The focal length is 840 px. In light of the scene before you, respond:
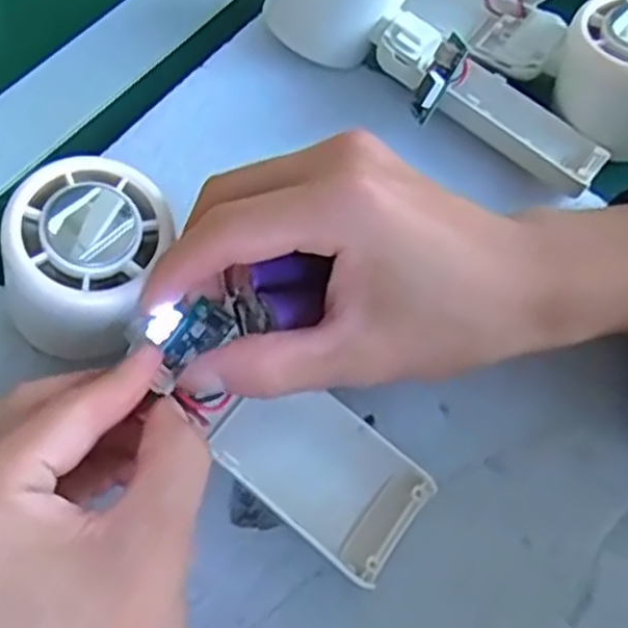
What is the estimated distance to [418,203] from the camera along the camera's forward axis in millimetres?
249

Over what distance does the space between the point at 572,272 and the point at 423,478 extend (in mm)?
82

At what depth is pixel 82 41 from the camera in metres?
0.373

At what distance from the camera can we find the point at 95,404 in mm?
233

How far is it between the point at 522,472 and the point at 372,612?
0.238 ft

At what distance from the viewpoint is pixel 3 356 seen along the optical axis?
0.294 metres

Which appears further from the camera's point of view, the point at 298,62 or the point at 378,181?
the point at 298,62

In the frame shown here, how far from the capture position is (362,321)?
0.247 metres

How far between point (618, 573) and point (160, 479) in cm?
16.1

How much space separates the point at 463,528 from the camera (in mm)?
298

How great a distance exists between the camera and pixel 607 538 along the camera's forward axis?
11.95 inches

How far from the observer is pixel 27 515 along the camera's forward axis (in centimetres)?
20.3

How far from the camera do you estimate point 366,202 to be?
0.235 meters

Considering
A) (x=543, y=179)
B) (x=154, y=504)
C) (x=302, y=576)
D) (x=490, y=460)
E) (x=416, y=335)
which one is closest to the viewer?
(x=154, y=504)

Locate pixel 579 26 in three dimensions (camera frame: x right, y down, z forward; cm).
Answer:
(11.2, -12.2, 35.7)

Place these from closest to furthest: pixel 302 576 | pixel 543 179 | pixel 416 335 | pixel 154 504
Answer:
1. pixel 154 504
2. pixel 416 335
3. pixel 302 576
4. pixel 543 179

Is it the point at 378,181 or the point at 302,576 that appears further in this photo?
the point at 302,576

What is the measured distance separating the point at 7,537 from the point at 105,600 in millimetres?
28

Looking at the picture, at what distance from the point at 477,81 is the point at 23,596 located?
0.295 m

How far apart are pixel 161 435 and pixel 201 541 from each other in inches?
2.53

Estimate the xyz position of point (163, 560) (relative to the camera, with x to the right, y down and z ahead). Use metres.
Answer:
(-0.038, 0.061, 0.215)

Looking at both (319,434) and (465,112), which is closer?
(319,434)

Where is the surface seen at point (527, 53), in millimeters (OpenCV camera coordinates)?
(96, -117, 379)
